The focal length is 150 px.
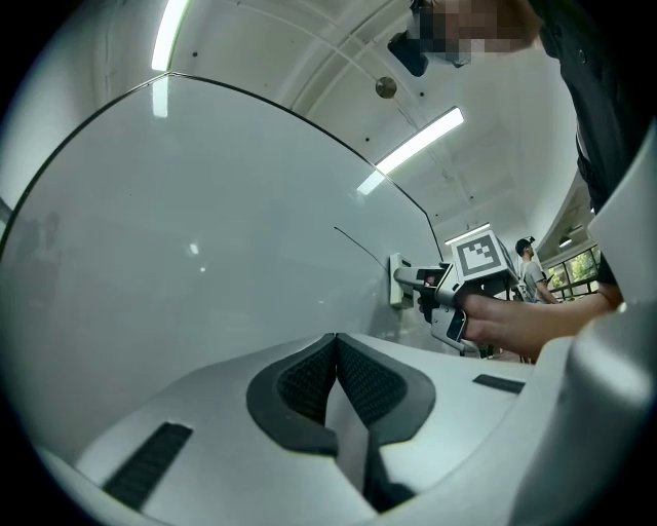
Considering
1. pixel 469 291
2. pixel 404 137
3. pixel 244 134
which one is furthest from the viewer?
pixel 404 137

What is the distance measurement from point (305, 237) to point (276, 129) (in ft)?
0.931

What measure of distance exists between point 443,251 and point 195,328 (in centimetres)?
515.2

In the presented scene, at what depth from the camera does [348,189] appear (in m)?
0.359

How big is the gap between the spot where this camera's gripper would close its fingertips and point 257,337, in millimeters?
101

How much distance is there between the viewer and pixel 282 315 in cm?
17.5

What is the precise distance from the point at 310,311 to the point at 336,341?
0.103 meters

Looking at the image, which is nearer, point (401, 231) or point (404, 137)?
point (401, 231)

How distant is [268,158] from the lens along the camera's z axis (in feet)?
0.794

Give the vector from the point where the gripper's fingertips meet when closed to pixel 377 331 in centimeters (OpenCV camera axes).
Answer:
(7.5, 7.4, 14.6)

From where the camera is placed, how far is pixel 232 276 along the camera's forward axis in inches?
6.11

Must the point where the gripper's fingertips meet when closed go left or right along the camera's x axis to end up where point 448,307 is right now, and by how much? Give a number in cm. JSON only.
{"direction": "right", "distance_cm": 17.1}

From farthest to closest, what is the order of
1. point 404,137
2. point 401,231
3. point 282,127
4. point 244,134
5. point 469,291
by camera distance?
point 404,137 > point 401,231 > point 282,127 > point 244,134 > point 469,291

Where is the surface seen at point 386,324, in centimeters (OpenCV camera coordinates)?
(10.8, 12.4, 27.7)

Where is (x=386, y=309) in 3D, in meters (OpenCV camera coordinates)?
(0.112, 0.099, 0.291)

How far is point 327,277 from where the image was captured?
0.233 metres

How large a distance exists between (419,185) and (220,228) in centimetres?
350.5

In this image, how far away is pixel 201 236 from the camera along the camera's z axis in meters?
0.146

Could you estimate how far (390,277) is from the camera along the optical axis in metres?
0.333

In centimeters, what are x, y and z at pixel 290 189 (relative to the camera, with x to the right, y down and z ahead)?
(-6.9, -12.1, 24.8)

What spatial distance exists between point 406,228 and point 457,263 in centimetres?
34.9

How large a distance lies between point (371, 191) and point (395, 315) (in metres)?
0.351

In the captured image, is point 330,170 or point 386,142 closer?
point 330,170

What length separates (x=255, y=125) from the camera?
0.249 meters

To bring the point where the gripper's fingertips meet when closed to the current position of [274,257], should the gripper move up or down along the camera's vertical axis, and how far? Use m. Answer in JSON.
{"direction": "up", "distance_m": 0.057}

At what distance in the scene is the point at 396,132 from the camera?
1.973 meters

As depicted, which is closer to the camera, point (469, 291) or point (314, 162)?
point (469, 291)
